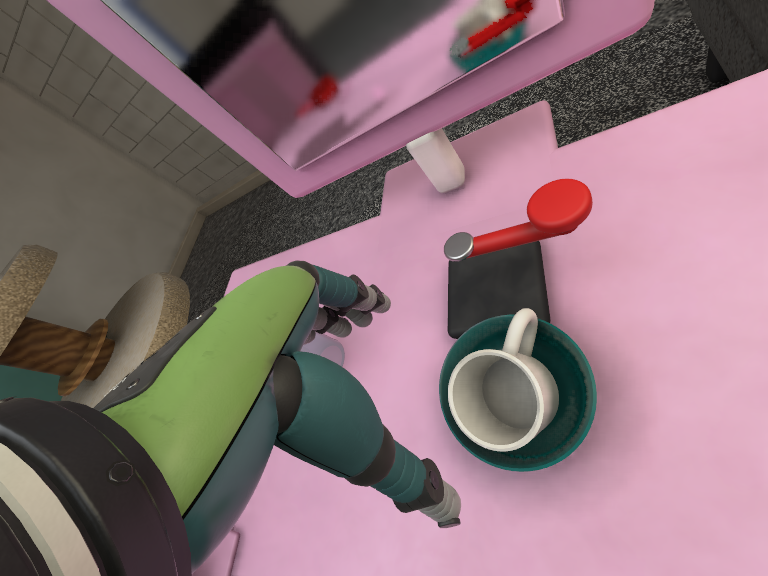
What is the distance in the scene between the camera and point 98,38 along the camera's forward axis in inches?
12.52

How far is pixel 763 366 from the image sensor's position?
0.219m

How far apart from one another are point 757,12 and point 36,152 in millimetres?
3862

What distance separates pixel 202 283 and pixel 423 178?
277.1 cm

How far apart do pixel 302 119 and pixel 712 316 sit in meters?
0.407

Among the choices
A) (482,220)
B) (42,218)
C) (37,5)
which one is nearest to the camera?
(482,220)

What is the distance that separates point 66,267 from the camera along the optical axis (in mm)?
2538

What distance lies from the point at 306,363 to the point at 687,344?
28.9 centimetres

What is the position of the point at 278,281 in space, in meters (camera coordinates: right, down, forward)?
(-0.038, -0.002, 0.119)

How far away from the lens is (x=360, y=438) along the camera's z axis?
0.342 ft

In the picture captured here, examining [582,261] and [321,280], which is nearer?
[321,280]

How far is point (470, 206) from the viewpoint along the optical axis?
42.4 centimetres

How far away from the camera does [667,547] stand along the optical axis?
0.688 ft

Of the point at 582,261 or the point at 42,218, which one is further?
the point at 42,218

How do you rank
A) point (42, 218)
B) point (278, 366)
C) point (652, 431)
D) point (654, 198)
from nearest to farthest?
point (278, 366) → point (652, 431) → point (654, 198) → point (42, 218)

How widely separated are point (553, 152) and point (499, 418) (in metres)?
0.304

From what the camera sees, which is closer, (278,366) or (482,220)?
(278,366)

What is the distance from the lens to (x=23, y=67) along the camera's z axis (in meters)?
2.352

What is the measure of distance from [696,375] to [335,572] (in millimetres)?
357

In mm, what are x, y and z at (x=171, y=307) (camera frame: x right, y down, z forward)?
(-814, 75, 1269)

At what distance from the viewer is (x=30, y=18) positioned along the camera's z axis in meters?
2.056

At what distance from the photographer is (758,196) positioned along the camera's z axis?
0.258 meters

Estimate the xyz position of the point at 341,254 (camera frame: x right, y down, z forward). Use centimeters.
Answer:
(-6.9, -5.5, 53.9)
